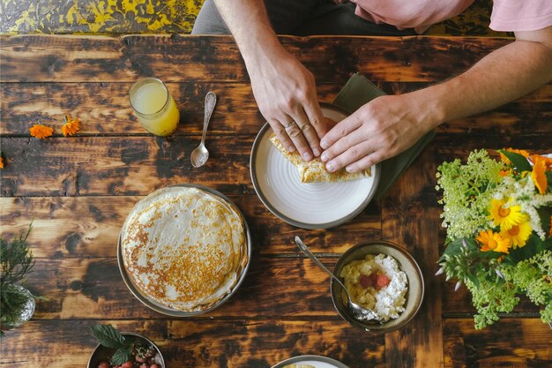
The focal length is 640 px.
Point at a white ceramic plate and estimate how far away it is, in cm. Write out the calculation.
Position in the image: (309, 194)
Edge pixels: (249, 162), (363, 208)
Size in pixels = sqrt((363 - 249)^2 + (208 - 162)^2) = 123 px
True size ≈ 24.4 cm
Depth = focal length * true size / size in pixels = 640 * 24.4 / 123 = 127.0 cm
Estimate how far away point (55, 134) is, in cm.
132.3
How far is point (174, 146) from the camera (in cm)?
132.1
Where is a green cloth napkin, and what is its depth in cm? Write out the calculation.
Position in the image: (359, 99)
Edge pixels: (351, 77), (401, 173)
Size in pixels = sqrt((401 - 351)^2 + (173 - 77)^2) = 108 px
True size ≈ 22.1 cm
Depth = focal length * true size / size in pixels = 640 * 22.1 / 108 = 131.0 cm
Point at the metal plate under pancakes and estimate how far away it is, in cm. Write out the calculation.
Position in the image: (175, 311)
Edge pixels: (144, 304), (244, 219)
Size in pixels = sqrt((244 - 144)^2 + (304 - 219)^2) = 131 px
True size ≈ 25.2 cm
Depth = focal length * true size / size in pixels = 640 * 25.2 / 131 = 123.1 cm
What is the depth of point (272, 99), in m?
1.251
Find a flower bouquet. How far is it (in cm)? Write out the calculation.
Position in the image: (498, 230)
Edge pixels: (486, 151), (507, 311)
Size in pixels = sqrt((507 - 486)^2 + (311 - 151)^2) = 161 px
True size ≈ 26.5 cm
Depth = focal length * true size / size in pixels = 640 * 26.5 / 161 = 105.3 cm
